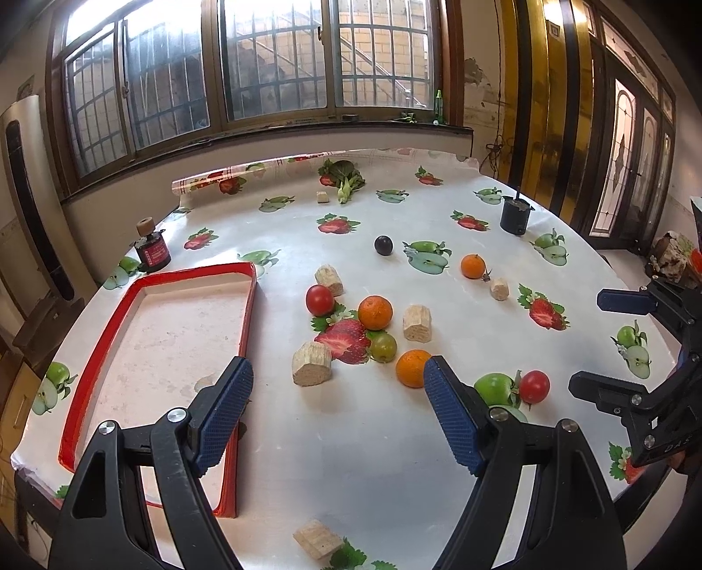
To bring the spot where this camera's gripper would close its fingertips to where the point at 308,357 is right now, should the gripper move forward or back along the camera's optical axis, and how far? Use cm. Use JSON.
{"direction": "forward", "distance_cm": 8.9}

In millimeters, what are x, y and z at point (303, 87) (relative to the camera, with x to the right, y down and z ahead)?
(-188, -1132, 1220)

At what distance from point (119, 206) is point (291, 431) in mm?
1867

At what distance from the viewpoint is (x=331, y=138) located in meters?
1.236

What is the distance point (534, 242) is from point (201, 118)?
170.8cm

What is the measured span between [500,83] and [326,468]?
1777mm

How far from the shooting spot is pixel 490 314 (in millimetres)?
288

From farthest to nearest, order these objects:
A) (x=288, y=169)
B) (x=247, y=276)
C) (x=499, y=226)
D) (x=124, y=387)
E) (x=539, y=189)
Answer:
(x=539, y=189) > (x=288, y=169) > (x=499, y=226) > (x=247, y=276) > (x=124, y=387)

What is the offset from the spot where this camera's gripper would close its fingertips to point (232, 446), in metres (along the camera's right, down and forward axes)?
(-0.079, 0.085, 0.037)

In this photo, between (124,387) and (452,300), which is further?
(452,300)

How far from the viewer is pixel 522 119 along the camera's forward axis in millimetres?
989

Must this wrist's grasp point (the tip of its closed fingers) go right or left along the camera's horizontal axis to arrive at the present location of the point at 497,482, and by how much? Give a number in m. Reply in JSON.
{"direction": "right", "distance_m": 0.040}

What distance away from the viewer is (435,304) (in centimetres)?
30.9

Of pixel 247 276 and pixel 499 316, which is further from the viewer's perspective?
pixel 247 276

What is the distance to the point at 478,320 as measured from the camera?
282 millimetres

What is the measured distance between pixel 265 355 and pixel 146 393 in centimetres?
14.2

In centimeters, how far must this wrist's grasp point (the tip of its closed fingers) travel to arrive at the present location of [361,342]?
14.4

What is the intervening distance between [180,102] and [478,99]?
174.3 cm

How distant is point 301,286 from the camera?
0.347 meters

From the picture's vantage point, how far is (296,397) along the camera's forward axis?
22.5 cm

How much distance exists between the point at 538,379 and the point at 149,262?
565 mm

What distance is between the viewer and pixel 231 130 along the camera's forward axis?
1.229 meters

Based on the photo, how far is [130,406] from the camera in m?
0.201

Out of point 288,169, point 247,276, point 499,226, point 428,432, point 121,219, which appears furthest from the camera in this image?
point 121,219

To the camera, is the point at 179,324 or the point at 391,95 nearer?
the point at 179,324

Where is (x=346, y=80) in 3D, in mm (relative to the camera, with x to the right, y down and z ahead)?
(55, -1174, 1206)

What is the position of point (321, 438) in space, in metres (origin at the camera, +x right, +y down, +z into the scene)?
(-0.012, 0.121, 0.194)
